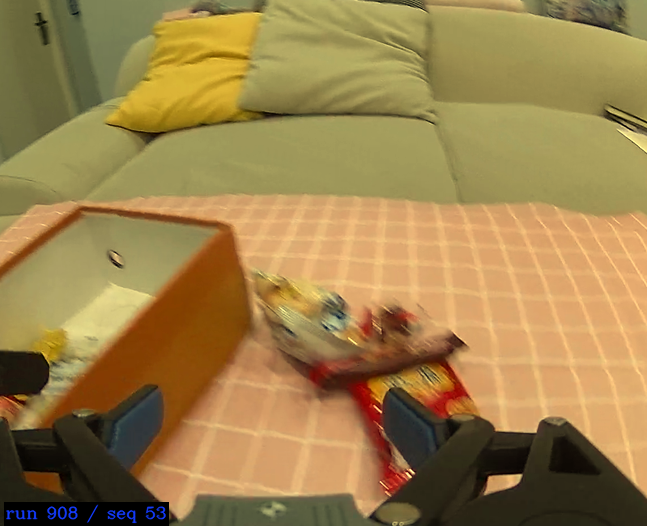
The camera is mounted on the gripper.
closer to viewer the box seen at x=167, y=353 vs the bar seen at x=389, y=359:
box
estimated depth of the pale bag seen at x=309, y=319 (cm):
32
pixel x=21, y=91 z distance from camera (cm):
203
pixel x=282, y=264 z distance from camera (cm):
48
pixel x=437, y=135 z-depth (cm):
85
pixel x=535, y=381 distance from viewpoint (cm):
33
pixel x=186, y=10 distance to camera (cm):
122
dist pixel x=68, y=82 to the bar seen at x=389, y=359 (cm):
310
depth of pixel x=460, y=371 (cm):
35
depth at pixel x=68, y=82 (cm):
242
